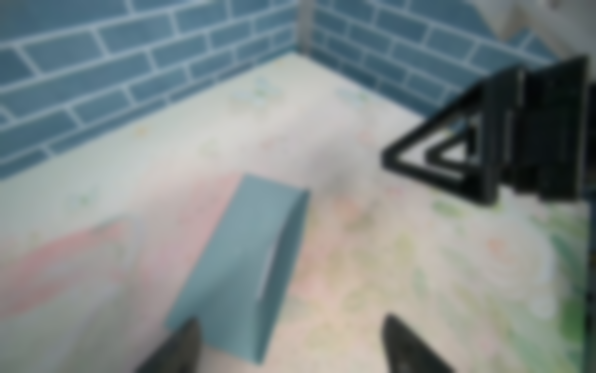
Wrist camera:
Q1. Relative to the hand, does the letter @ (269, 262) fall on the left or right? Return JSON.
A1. {"answer": "left"}

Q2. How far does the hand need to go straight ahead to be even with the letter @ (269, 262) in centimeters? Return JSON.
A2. {"answer_cm": 15.2}

